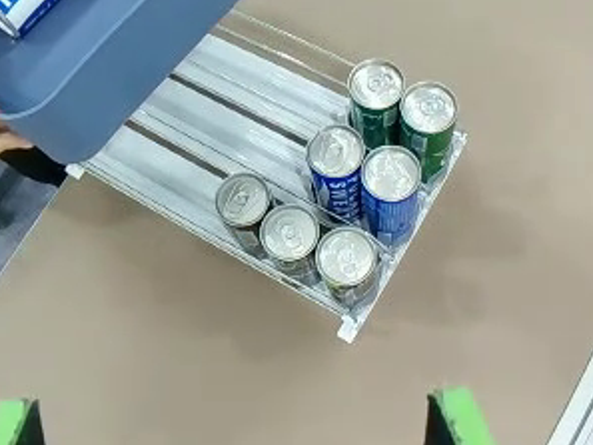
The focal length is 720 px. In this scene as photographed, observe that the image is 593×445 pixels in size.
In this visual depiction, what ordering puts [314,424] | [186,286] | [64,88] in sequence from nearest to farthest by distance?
[64,88] → [314,424] → [186,286]

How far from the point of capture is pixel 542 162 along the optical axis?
2.450ft

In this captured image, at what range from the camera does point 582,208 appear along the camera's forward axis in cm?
72.7

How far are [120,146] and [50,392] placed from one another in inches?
11.30

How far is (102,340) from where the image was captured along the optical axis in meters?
0.735

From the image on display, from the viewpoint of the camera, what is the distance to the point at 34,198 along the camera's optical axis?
1.784 metres

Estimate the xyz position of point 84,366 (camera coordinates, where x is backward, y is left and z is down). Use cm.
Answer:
(-72.9, 22.2, 15.4)

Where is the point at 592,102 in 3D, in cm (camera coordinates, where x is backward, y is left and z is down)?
(-76.1, -33.6, -13.1)

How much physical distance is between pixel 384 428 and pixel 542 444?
0.518ft

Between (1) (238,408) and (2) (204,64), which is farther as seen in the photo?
(2) (204,64)

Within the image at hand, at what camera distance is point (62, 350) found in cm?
73.6

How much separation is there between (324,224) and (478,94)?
0.756 ft

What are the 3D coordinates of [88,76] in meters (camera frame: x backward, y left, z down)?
(-0.496, 0.149, -0.105)

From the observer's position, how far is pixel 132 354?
28.64 inches

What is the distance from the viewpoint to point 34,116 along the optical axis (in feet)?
1.578

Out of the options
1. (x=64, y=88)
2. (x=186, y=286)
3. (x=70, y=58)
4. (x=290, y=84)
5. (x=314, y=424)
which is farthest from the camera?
(x=290, y=84)

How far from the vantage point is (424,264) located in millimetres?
726

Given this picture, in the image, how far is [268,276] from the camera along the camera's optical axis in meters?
0.740

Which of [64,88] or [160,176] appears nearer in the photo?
[64,88]

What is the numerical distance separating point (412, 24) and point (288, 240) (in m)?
0.345

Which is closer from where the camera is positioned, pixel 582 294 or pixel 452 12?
pixel 582 294

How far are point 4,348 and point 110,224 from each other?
0.603 feet

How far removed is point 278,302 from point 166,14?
0.324m
